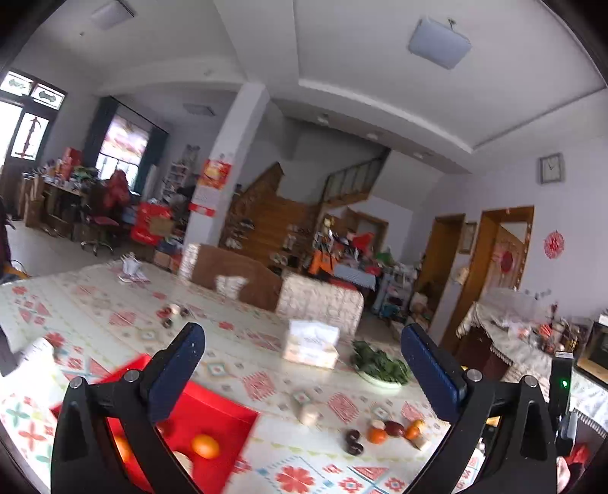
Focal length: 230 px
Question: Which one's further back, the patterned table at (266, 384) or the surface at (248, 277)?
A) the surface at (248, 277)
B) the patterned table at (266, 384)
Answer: A

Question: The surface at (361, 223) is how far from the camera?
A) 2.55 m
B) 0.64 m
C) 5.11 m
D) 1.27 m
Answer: C

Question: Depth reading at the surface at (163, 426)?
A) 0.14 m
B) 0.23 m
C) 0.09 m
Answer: B

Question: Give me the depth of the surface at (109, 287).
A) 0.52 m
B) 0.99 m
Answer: A

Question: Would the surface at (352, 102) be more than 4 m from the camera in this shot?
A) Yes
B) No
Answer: B

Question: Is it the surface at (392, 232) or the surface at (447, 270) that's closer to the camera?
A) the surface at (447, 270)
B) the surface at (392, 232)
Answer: A

